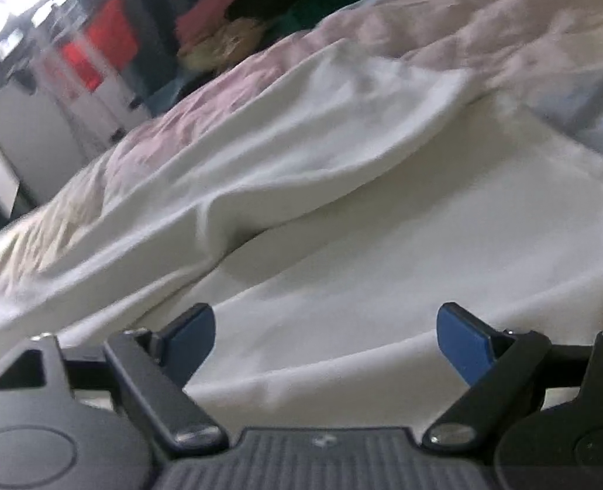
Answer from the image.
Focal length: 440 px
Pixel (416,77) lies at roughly 36.6 centimetres from the camera.
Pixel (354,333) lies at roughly 25.2 centimetres from the camera.
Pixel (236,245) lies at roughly 34.1 centimetres from the camera.
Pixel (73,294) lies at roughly 37.7 centimetres from the camera.
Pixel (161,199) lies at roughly 47.2 centimetres from the camera.
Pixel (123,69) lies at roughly 117.1 centimetres from the camera.
